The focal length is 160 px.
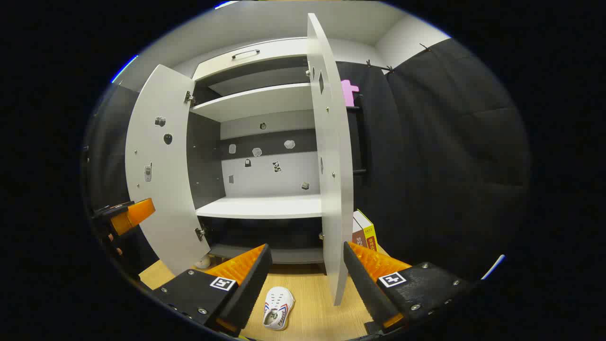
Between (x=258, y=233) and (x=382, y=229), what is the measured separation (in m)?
0.72

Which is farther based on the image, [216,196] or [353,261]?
[216,196]

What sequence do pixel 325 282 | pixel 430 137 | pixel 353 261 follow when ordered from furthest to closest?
pixel 430 137
pixel 325 282
pixel 353 261

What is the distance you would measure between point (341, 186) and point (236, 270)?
0.445ft

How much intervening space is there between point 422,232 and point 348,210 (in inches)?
34.10

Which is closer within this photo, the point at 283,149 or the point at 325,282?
the point at 325,282

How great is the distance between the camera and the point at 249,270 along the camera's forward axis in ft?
0.30

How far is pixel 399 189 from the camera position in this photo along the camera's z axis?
775mm

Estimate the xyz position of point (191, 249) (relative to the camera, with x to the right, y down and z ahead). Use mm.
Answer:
(-403, 306, 364)

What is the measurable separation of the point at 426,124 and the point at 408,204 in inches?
21.24

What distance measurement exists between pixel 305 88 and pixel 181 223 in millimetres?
652

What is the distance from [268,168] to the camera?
658 millimetres

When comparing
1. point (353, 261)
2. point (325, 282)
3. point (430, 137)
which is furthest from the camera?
point (430, 137)

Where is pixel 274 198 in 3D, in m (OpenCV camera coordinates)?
(-0.118, 0.110, 0.586)

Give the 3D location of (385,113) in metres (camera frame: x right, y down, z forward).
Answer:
(0.492, -0.413, 0.747)

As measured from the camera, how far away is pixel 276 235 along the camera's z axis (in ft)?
2.04

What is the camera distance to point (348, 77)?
0.73 meters

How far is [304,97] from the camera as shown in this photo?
0.49 meters

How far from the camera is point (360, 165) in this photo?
2.505ft

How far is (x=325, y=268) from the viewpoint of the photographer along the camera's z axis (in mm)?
470

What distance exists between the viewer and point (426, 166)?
2.051 feet

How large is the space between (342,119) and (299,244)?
1.815 ft

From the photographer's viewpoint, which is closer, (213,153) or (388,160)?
(213,153)
